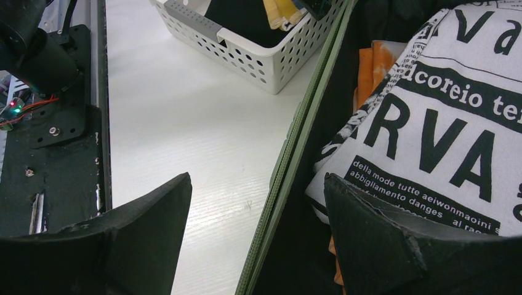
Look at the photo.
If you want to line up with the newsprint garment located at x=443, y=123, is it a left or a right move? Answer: The answer is right.
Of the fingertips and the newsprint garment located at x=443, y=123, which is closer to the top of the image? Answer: The newsprint garment located at x=443, y=123 is closer to the top edge than the fingertips.
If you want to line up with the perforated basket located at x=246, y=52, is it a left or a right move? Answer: The answer is left.
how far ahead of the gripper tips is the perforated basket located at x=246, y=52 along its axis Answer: Approximately 15.0 cm.
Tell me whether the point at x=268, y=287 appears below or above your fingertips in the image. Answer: The point at x=268, y=287 appears below the fingertips in the image.
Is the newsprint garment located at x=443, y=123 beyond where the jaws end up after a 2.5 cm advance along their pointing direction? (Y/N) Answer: Y
